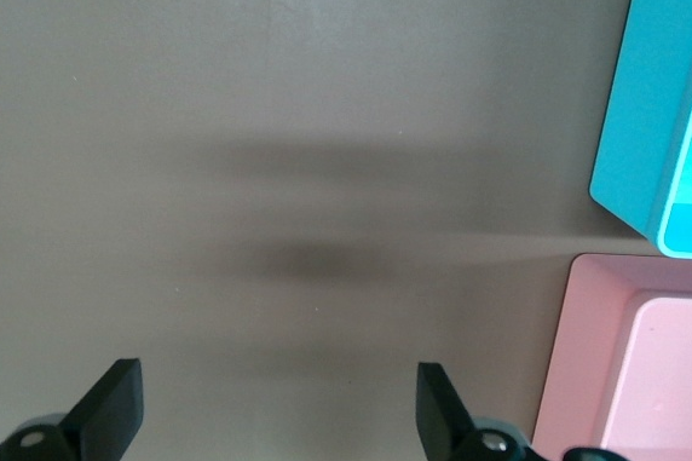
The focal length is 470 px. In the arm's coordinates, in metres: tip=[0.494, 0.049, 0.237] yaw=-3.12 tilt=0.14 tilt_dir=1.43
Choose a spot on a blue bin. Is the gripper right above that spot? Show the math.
Blue bin: pixel (652, 104)
Going straight down, the gripper lands at: (305, 201)
Gap right in the image ≈ 0.236 m
Gap up in the image ≈ 0.081 m
Image right, in the arm's axes = (cos(yaw), sin(yaw)) = (cos(-3.12), sin(-3.12)) = (-1.000, -0.022)
Image up, in the arm's axes = (-sin(yaw), cos(yaw)) = (0.022, -1.000)
Move = gap right × image right + gap up × image up = 0.236 × (-1.000, -0.022) + 0.081 × (0.022, -1.000) = (-0.234, -0.086) m
New position = tip + move = (0.494, 0.049) + (-0.234, -0.086) = (0.260, -0.037) m
Length of the move = √((-0.234)² + (-0.086)²) = 0.249 m
Lined up (within 0.02 m)? 0.249 ≥ 0.02, so no
